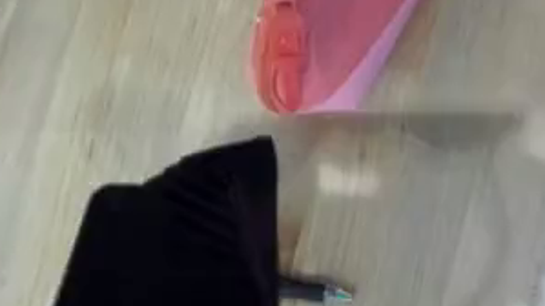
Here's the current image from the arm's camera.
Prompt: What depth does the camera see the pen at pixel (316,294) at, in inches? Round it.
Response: 16in, roughly.

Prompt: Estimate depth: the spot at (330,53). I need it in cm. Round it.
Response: The depth is 35cm.

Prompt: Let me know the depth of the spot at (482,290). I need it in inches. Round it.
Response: Roughly 16in from the viewpoint.

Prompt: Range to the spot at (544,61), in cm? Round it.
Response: Somewhere near 40cm.

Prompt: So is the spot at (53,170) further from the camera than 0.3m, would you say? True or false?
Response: True

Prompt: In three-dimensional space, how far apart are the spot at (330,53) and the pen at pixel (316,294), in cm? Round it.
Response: Close to 15cm.

